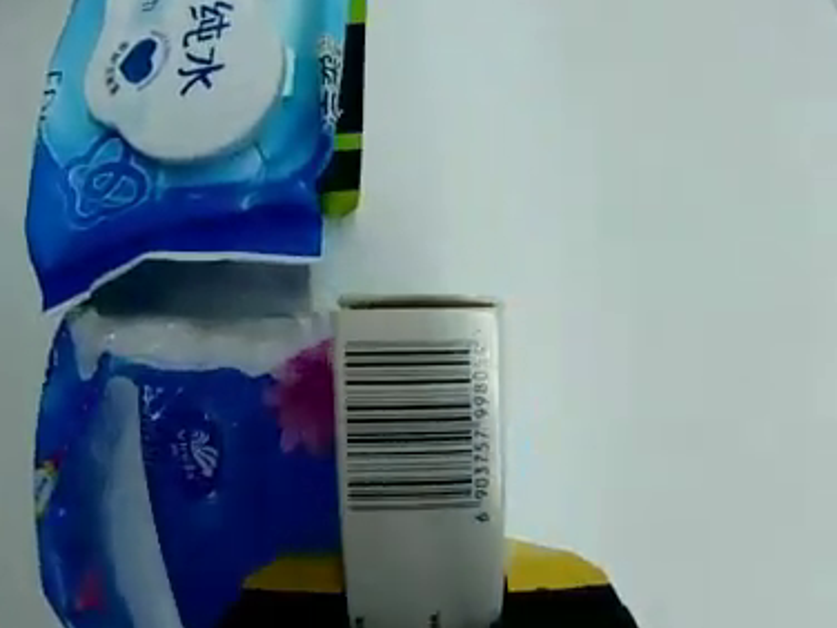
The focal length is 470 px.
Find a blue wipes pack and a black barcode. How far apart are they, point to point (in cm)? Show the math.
Blue wipes pack: at (188, 119), depth ≈ 11.1 cm
Black barcode: at (410, 426), depth ≈ 7.3 cm
Difference in the image plane ≈ 10.0 cm
Depth difference = 11.1 − 7.3 = 3.8 cm
Straight-line distance = √(difference in the image plane² + depth difference²) = √(10.0² + 3.8²) = 10.7 cm
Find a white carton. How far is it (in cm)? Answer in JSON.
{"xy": [415, 359], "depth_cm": 7.3}
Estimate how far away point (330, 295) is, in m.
0.148
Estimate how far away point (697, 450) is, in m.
0.155
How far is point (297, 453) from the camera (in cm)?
10.5
